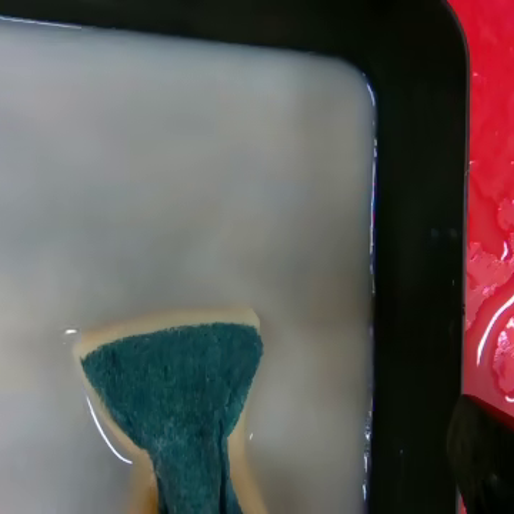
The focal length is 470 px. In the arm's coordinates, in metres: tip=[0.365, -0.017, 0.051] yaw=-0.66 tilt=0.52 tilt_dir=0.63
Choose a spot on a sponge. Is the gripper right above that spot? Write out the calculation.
Sponge: pixel (169, 363)
Going straight down, the gripper lands at: (202, 396)
Offset right in the picture ≈ -0.008 m
Offset up in the picture ≈ 0.007 m
Picture right, in the arm's axes = (cos(yaw), sin(yaw)) = (cos(-0.66), sin(-0.66)) = (0.790, -0.613)
Picture up, in the arm's axes = (-sin(yaw), cos(yaw)) = (0.613, 0.790)
Move = offset right × picture right + offset up × picture up = -0.008 × (0.790, -0.613) + 0.007 × (0.613, 0.790) = (-0.002, 0.010) m
New position = tip + move = (0.365, -0.017) + (-0.002, 0.010) = (0.363, -0.007) m
Distance to move = √((-0.002)² + 0.010²) = 0.010 m
Lined up (within 0.02 m)? 0.010 < 0.02, so yes
